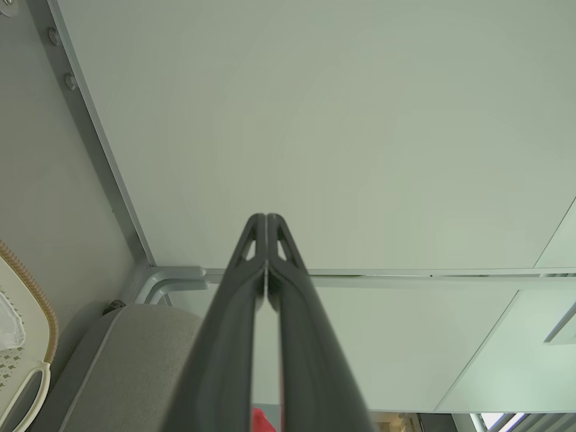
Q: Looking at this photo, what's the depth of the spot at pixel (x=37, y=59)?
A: 57.6 cm
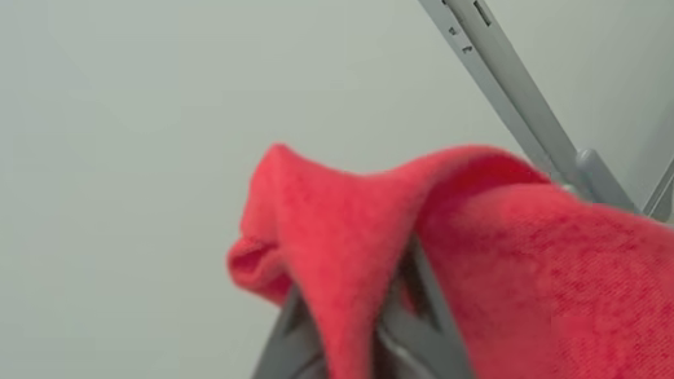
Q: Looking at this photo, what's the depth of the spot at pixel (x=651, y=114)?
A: 99.0 cm
